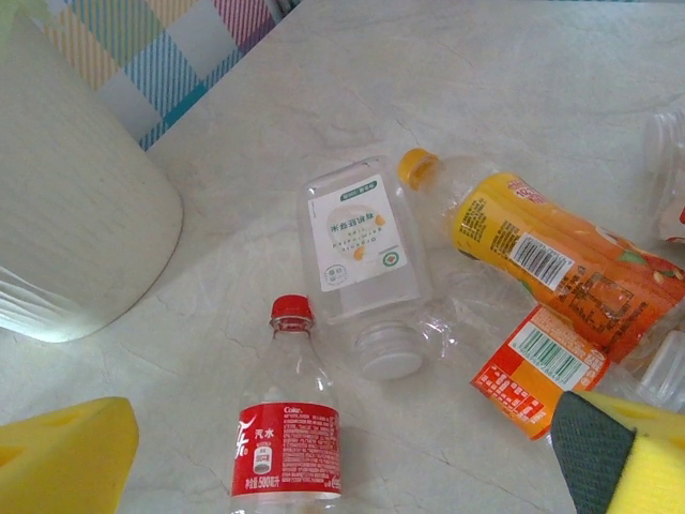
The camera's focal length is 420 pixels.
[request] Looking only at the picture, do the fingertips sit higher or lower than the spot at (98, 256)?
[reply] lower
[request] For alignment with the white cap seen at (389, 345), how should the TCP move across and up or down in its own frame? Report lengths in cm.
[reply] right 2.8; down 8.4
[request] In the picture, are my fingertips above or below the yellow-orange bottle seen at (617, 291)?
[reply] below
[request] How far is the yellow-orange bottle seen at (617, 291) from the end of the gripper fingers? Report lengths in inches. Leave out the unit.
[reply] 7.0
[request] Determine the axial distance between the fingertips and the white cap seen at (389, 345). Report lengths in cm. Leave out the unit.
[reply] 13.4
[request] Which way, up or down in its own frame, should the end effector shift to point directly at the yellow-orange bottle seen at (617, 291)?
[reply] down
